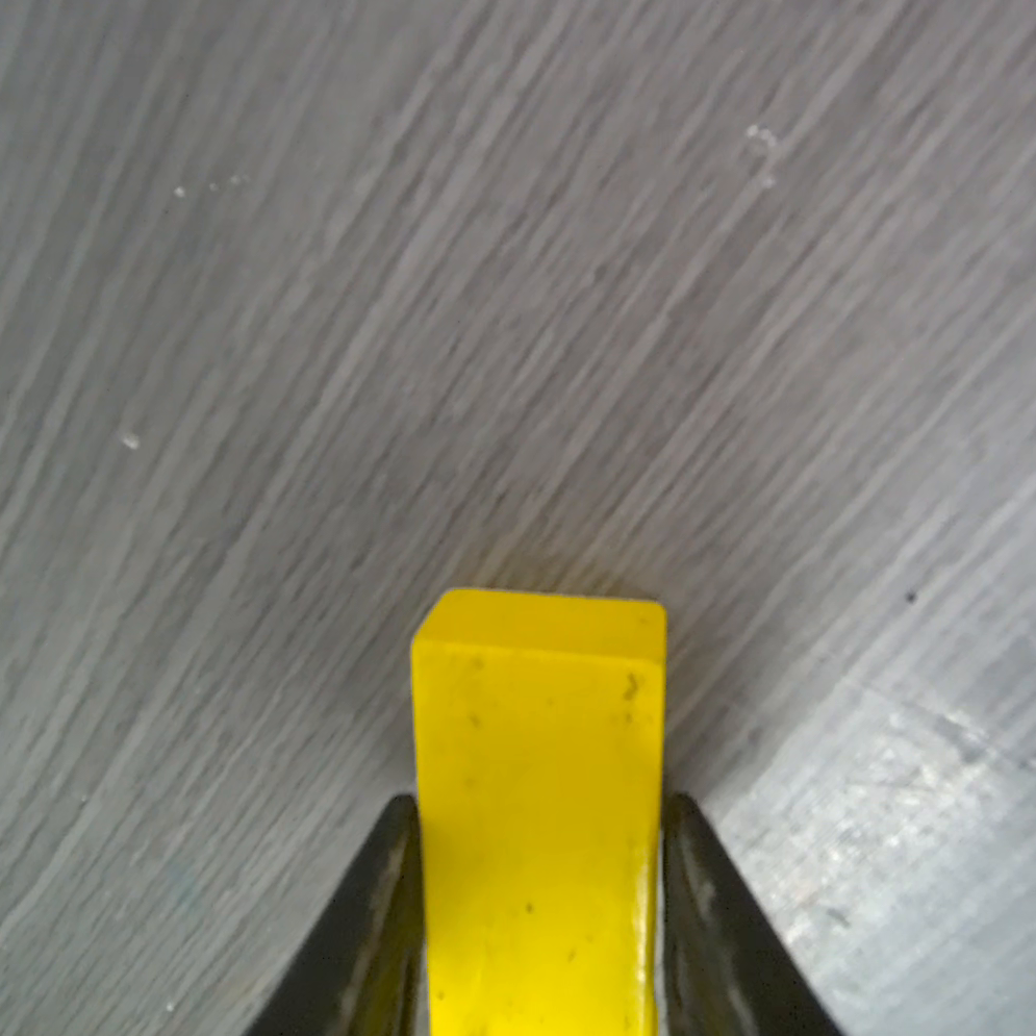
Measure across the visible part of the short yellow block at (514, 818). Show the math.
Actual span ≈ 2.9 cm
Opposite edges: (421, 818), (658, 818)
Apparent span = 658 - 421 = 237 px
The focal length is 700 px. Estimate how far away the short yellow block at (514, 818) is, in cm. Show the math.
Depth = focal length × actual span / apparent span = 700 × 2.9 / 237 = 8.6 cm
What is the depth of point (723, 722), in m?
0.096
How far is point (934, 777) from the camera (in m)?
0.092
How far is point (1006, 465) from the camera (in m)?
0.083
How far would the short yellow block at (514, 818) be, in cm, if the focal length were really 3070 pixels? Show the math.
Depth = focal length × actual span / apparent span = 3070 × 2.9 / 237 = 37.6 cm
